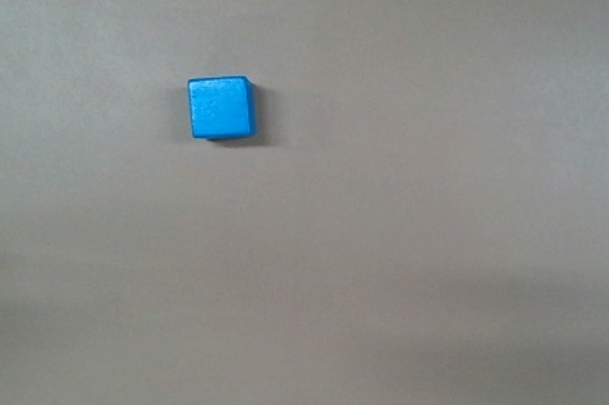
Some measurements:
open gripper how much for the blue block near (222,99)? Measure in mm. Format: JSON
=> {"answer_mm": 52}
